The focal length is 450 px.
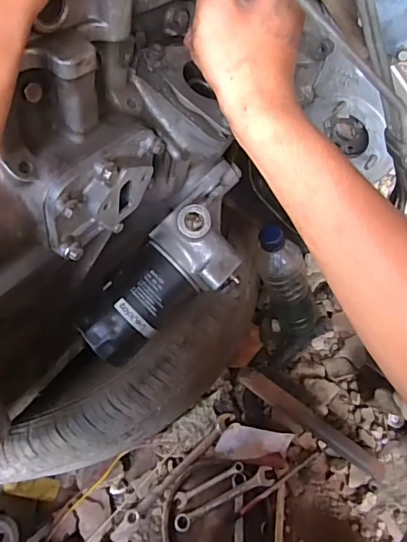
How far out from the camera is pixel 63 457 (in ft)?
1.807

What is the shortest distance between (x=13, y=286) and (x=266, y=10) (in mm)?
300

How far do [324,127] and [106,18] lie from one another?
394mm

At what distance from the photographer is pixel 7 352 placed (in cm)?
45.1

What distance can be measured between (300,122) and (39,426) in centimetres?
44.5

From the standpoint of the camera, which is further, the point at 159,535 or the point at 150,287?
the point at 159,535

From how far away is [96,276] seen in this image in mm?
530

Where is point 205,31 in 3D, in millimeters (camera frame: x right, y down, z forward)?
(1, -142, 252)

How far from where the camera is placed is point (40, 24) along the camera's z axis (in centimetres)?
27.3

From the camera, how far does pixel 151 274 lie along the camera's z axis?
17.76 inches

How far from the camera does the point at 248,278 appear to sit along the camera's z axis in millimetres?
652

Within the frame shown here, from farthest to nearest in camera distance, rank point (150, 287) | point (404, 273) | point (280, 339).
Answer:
1. point (280, 339)
2. point (150, 287)
3. point (404, 273)

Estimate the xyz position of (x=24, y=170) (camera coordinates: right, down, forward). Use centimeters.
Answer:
(-12.3, -7.1, 31.1)

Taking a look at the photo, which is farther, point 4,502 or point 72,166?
point 4,502

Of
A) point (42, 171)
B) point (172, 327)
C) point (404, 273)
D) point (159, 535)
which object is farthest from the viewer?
point (159, 535)

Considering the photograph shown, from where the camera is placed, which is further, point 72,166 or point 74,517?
point 74,517

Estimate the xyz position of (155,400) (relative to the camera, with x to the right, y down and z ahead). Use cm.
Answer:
(-5.5, 14.9, 56.4)

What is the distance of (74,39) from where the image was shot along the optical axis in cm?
29.0

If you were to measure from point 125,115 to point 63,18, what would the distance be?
88mm

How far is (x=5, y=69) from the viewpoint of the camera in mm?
184

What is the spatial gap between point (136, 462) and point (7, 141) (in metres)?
0.493

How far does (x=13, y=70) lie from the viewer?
0.615 ft

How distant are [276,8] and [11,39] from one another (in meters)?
0.149
